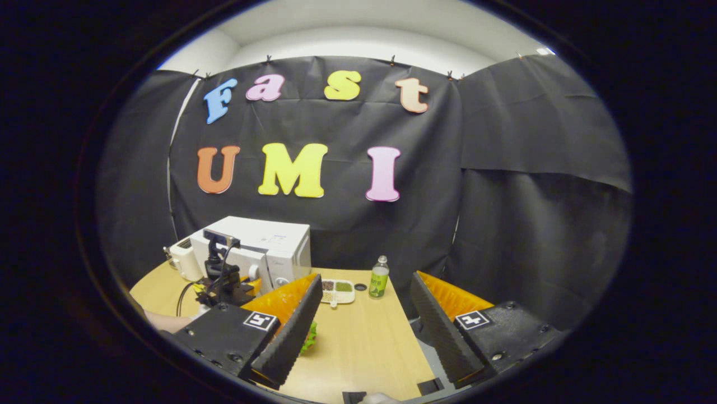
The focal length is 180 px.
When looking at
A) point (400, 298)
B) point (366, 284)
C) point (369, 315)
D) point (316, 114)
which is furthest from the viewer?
point (400, 298)

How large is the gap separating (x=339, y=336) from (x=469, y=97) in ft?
4.44

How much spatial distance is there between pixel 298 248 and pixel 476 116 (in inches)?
42.15

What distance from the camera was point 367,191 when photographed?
35.03 inches

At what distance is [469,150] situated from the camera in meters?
0.77

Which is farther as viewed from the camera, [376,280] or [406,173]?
[406,173]

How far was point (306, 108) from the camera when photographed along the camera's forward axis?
2.639ft

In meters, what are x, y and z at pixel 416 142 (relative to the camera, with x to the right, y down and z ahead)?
(0.288, -0.370, 0.837)

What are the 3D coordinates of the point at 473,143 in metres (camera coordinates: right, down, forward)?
(0.583, -0.368, 0.740)

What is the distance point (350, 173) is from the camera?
88.5cm

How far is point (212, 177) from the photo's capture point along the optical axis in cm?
79.2

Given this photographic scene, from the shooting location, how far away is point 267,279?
18.61 inches

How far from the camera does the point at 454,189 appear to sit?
0.86m

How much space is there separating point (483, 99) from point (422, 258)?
105.8 cm

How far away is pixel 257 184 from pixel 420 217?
0.90 metres

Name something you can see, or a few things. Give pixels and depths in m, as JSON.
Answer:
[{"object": "green bottle", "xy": [380, 278], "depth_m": 0.575}, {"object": "divided dish", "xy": [336, 291], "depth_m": 0.634}, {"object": "microwave", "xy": [268, 247], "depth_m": 0.493}, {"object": "wooden table", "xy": [359, 336], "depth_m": 0.399}]

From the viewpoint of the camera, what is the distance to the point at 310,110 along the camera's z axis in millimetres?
812

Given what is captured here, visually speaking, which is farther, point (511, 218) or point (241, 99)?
point (241, 99)
